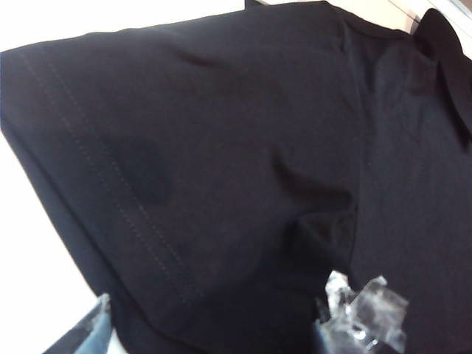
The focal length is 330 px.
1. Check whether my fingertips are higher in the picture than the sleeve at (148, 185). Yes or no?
No.
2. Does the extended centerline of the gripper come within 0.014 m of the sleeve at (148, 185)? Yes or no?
No.
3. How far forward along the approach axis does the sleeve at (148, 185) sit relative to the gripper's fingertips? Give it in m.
0.039
